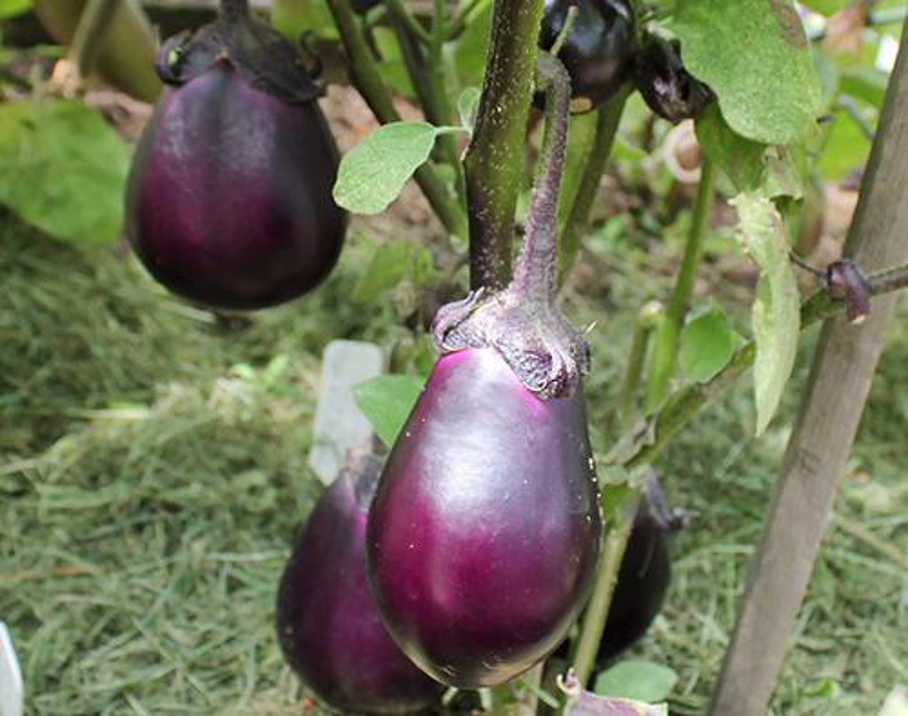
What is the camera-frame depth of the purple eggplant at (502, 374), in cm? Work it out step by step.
Edge pixels: (566, 71), (383, 622)
True size across the view: about 24.4 cm
Apparent size = sqrt((566 - 383)^2 + (622 - 71)^2) = 581 px
Focal length: about 1120 px
Distance = focal length * true size / apparent size = 1120 * 24.4 / 581 = 47.0 cm
